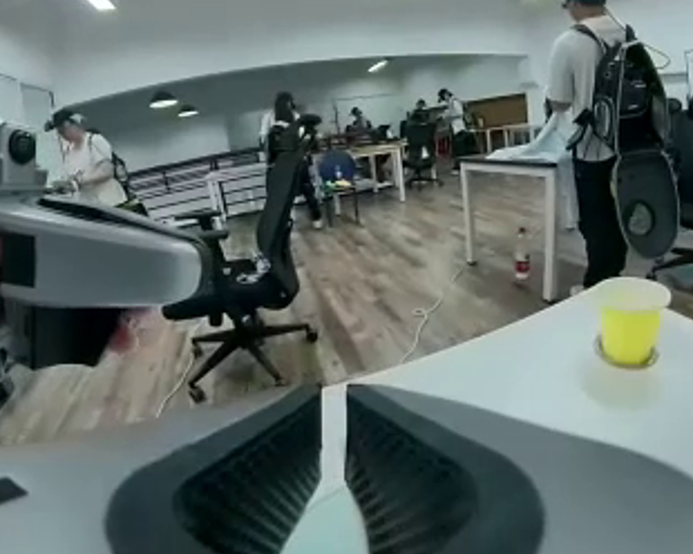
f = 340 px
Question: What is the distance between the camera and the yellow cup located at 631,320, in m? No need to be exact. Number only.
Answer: 0.3

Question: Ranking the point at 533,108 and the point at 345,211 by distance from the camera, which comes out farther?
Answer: point at 533,108

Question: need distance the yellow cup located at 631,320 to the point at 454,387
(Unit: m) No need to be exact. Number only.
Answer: 0.2

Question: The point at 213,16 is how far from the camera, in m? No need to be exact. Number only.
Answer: 3.4

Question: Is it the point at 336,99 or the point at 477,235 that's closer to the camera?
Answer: point at 477,235

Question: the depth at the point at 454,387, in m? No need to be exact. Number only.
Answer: 0.3

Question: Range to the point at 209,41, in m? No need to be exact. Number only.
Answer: 3.5

